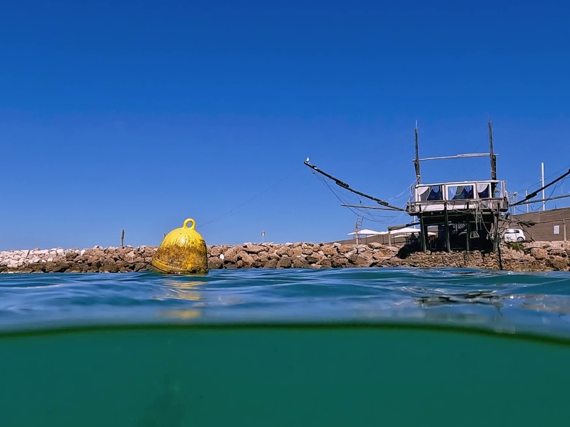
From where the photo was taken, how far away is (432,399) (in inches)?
158

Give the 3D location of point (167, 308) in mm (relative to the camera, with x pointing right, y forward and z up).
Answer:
(-1345, 5428, -1097)

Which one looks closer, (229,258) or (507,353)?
(507,353)

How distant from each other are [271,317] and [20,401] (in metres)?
2.44

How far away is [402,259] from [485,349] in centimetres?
2583

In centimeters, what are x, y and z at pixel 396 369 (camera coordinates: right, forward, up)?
(108, 471, -152)

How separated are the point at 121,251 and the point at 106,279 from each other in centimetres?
2557

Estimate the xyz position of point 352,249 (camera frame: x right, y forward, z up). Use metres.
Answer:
(4.53, 32.85, -2.47)

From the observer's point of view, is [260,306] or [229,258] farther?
[229,258]

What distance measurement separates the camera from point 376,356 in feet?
15.5

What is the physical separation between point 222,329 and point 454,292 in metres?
4.29

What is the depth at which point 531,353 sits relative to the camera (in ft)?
14.7

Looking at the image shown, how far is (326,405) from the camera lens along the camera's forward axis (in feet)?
12.5

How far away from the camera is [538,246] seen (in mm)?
28157

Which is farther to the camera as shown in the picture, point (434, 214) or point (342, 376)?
point (434, 214)

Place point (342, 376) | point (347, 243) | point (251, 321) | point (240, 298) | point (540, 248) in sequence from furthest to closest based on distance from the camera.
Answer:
point (347, 243) → point (540, 248) → point (240, 298) → point (251, 321) → point (342, 376)

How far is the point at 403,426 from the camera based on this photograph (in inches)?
149

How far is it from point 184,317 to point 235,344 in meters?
0.64

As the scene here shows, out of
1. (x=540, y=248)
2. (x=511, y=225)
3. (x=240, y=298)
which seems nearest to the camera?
(x=240, y=298)

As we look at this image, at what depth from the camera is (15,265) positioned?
3295 centimetres

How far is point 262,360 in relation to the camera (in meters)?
4.67

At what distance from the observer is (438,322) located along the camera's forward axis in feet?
16.3

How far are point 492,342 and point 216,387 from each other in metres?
2.63
